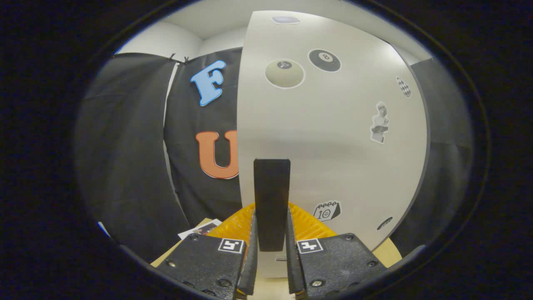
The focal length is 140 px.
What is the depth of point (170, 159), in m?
0.741
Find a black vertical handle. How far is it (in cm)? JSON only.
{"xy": [271, 169], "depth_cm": 11.5}
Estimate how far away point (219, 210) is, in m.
0.714
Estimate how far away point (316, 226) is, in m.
0.092
